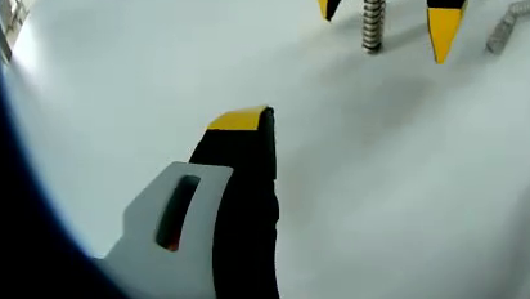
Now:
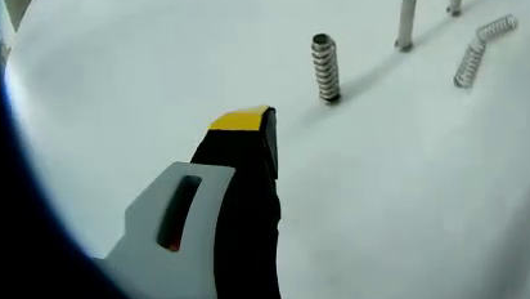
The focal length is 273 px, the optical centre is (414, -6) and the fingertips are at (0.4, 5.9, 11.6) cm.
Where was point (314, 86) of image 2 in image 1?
[359, 34]
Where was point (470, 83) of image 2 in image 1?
[499, 51]
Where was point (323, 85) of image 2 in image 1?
[368, 32]
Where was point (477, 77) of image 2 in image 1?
[506, 48]
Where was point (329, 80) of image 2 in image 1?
[376, 28]
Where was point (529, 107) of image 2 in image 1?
out of view
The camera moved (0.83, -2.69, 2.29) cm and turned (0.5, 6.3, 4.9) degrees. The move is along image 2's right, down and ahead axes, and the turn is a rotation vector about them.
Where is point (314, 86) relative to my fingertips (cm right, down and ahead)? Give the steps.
Match in image 1: (359, 34)
Lens distortion: too large to triangulate
Estimated depth ≈ 18.7 cm
Right of the camera ≈ -7.5 cm
Down from the camera ≈ 6.9 cm
Offset = (right, down, depth) - fingertips = (-7.5, 6.9, 18.7) - (0.4, 5.9, 11.6) = (-7.9, 1.0, 7.1) cm
Would the fingertips close on that exact spot? no
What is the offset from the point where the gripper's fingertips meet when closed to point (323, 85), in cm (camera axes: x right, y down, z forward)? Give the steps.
Match in image 1: (368, 32)
Lens distortion: too large to triangulate
Estimated depth ≈ 16.7 cm
Right of the camera ≈ -6.1 cm
Down from the camera ≈ 6.0 cm
Offset = (right, down, depth) - fingertips = (-6.1, 6.0, 16.7) - (0.4, 5.9, 11.6) = (-6.5, 0.1, 5.1) cm
Would the fingertips close on that exact spot? no
